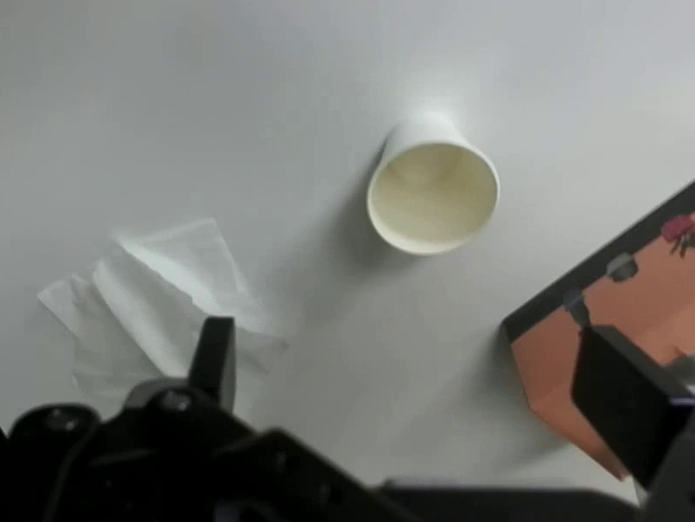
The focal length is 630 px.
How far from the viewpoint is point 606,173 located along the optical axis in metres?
0.545

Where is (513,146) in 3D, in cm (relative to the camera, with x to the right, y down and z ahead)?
(13.4, -9.3, 53.4)

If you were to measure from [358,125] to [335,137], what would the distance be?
2.1cm

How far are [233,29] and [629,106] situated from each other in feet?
1.026

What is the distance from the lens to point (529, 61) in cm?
50.0

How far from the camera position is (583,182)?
1.800 feet

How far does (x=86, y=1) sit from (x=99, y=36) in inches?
1.07

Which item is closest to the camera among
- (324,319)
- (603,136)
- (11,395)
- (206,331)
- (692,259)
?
(206,331)

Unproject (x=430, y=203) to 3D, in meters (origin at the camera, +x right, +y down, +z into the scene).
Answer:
(0.065, -0.045, 0.514)

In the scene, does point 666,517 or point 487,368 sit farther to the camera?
point 487,368

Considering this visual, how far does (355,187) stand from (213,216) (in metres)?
0.133

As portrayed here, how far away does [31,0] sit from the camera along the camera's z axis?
1.586 ft

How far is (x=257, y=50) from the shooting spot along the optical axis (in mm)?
500

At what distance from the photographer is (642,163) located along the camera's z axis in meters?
0.540

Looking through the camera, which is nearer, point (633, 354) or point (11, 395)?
point (633, 354)

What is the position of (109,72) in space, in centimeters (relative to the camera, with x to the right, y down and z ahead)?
(-19.7, -15.6, 51.1)

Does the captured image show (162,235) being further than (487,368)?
No

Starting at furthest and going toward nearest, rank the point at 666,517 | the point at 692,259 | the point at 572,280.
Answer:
the point at 572,280 > the point at 692,259 > the point at 666,517

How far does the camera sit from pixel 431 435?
702 mm

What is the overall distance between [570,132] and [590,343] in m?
0.404

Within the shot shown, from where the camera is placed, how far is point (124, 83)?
514 millimetres

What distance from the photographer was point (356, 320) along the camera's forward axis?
0.630 metres

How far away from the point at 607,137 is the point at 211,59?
1.056 feet
